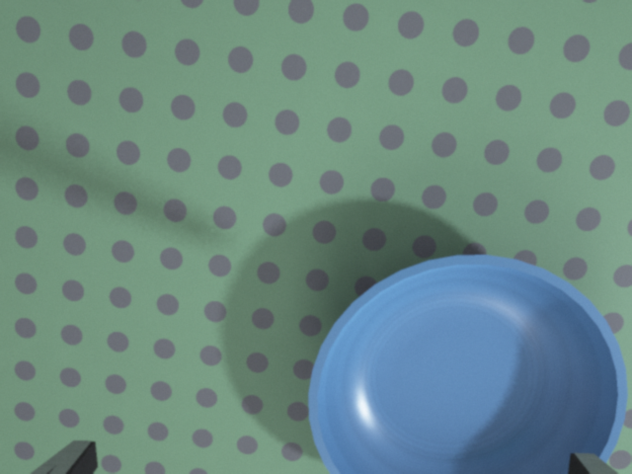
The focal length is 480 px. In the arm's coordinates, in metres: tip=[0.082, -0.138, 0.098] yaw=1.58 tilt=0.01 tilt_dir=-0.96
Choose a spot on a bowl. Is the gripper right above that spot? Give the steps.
Bowl: at (467, 374)
Going straight down, the gripper lands at: (331, 360)
Offset right in the picture: about 0.049 m
Offset up in the picture: about -0.011 m
Picture right, in the arm's axes = (cos(yaw), sin(yaw)) = (cos(1.58), sin(1.58)) = (-0.009, 1.000)
Picture up, in the arm's axes = (-sin(yaw), cos(yaw)) = (-1.000, -0.009)
Move = offset right * picture right + offset up * picture up = 0.049 * (-0.009, 1.000) + (-0.011) * (-1.000, -0.009) = (0.011, 0.049) m
Target = tip + move = (0.082, -0.138) + (0.011, 0.049) = (0.093, -0.089) m
Length of the move = sqrt(0.011^2 + 0.049^2) = 0.050 m
Lined up (within 0.02 m)? 0.050 >= 0.02, so no
